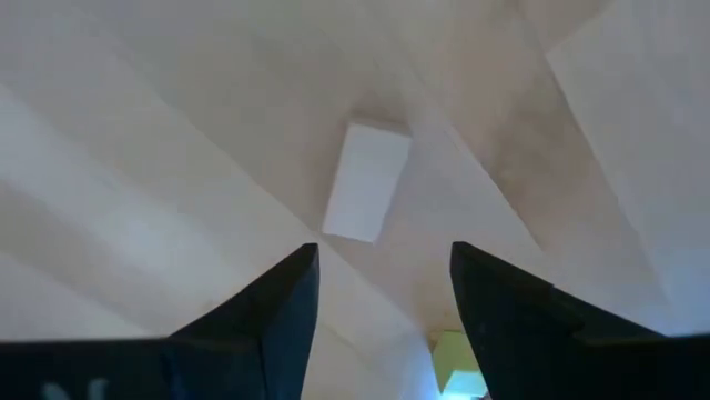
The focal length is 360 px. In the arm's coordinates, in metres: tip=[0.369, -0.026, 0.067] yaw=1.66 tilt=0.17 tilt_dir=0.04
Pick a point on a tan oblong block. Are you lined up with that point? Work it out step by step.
Tan oblong block: pixel (366, 181)
Going straight down, the gripper lands at: (380, 169)
Error right in the image ≈ -0.007 m
Error up in the image ≈ -0.006 m
Image right, in the arm's axes = (cos(yaw), sin(yaw)) = (cos(1.66), sin(1.66)) = (-0.089, 0.996)
Image up, in the arm's axes = (-sin(yaw), cos(yaw)) = (-0.996, -0.089)
Move = error right × image right + error up × image up = -0.007 × (-0.089, 0.996) + (-0.006) × (-0.996, -0.089) = (0.007, -0.006) m
New position = tip + move = (0.369, -0.026) + (0.007, -0.006) = (0.376, -0.032) m
Length of the move = √(0.007² + (-0.006)²) = 0.009 m
Lined up (within 0.02 m)? 0.009 < 0.02, so yes
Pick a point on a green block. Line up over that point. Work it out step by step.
Green block: pixel (460, 361)
Going straight down, the gripper lands at: (380, 169)
Error right in the image ≈ 0.054 m
Error up in the image ≈ -0.128 m
Image right, in the arm's axes = (cos(yaw), sin(yaw)) = (cos(1.66), sin(1.66)) = (-0.089, 0.996)
Image up, in the arm's axes = (-sin(yaw), cos(yaw)) = (-0.996, -0.089)
Move = error right × image right + error up × image up = 0.054 × (-0.089, 0.996) + (-0.128) × (-0.996, -0.089) = (0.123, 0.065) m
New position = tip + move = (0.369, -0.026) + (0.123, 0.065) = (0.492, 0.039) m
Length of the move = √(0.123² + 0.065²) = 0.139 m
Lined up before moving (within 0.02 m)? 0.139 ≥ 0.02, so no
